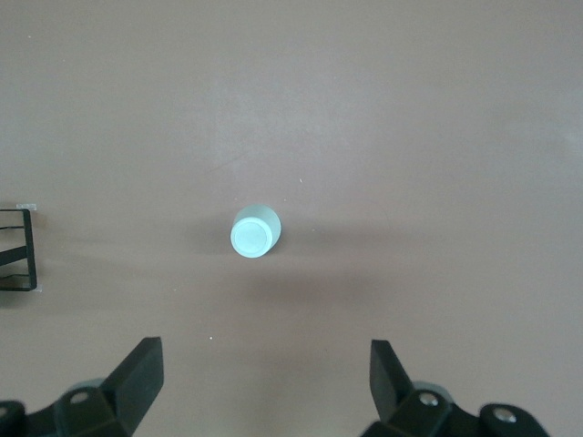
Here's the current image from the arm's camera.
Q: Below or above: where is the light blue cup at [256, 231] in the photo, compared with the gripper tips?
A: above
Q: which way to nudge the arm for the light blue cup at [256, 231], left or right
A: left
